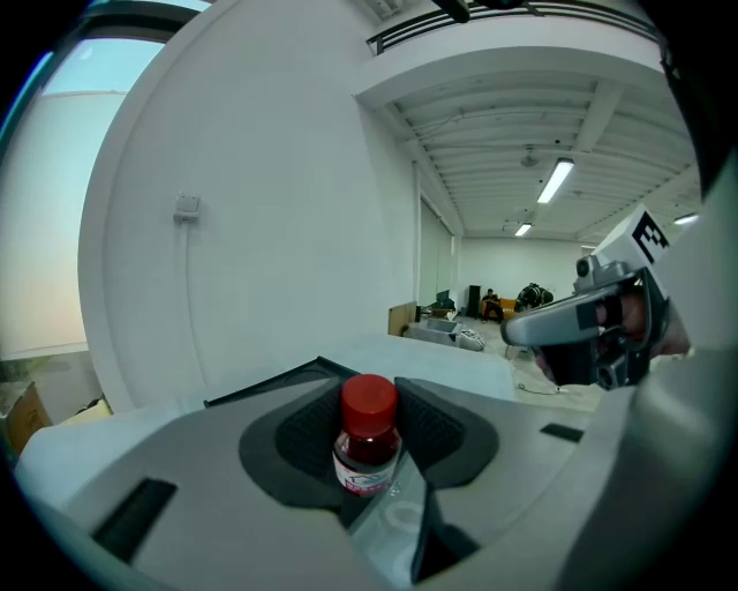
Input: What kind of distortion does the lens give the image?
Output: Curved, fisheye-like distortion
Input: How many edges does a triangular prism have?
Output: Nine
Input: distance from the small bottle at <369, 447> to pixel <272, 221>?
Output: 30.1 in
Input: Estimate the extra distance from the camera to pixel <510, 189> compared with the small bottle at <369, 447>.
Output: 80.3 in
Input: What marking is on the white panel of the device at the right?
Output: A black-and-white square marker
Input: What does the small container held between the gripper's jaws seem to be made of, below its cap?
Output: Clear plastic or glass
